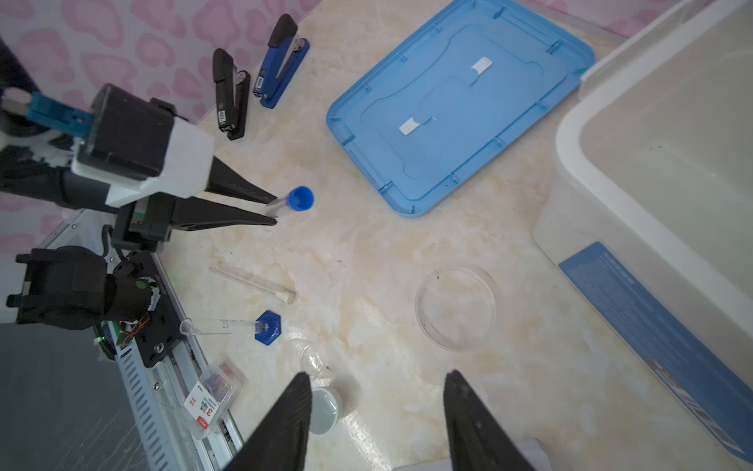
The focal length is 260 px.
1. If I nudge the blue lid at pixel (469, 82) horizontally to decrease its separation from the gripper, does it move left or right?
Left.
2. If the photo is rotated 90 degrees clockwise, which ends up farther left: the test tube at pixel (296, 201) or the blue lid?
The test tube.
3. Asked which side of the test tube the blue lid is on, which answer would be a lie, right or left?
Left.
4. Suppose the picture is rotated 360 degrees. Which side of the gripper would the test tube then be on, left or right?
Left.
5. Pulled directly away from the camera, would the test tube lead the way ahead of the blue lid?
No.
